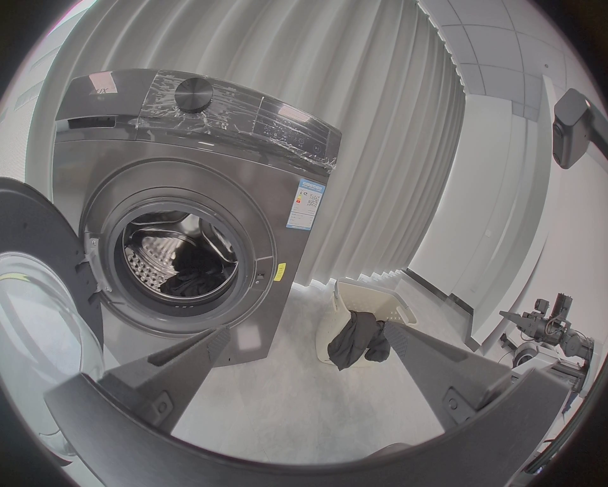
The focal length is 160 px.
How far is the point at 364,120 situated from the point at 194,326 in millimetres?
1198

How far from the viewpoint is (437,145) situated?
117.7 cm

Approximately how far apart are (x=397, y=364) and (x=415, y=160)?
1.506 metres

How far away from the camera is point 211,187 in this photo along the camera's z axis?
0.260 metres

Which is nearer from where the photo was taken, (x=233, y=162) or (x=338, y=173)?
(x=233, y=162)

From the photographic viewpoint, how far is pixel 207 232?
21.72 inches

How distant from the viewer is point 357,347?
491 millimetres

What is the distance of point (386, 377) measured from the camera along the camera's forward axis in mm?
637

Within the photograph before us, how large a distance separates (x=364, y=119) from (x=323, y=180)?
29.79 inches

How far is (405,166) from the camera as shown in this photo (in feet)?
3.580

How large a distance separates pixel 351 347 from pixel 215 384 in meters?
0.517

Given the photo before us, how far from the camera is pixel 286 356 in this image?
65.2cm

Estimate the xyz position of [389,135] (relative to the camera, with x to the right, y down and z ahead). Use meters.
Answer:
(0.555, -0.700, 0.878)

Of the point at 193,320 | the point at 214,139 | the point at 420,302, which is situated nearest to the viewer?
the point at 214,139

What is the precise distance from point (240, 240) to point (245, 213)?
2.32 inches

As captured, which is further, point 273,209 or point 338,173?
point 338,173

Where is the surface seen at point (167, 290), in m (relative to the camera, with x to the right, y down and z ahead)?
(-0.475, 0.168, 0.459)

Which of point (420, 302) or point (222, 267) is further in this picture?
point (420, 302)

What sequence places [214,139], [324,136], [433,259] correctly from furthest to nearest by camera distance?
1. [433,259]
2. [324,136]
3. [214,139]

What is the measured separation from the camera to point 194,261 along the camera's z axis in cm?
58.2

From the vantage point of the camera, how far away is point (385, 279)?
177.1cm

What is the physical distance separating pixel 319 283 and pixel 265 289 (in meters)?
0.933

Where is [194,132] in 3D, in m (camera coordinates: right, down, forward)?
(-0.169, -0.171, 0.195)
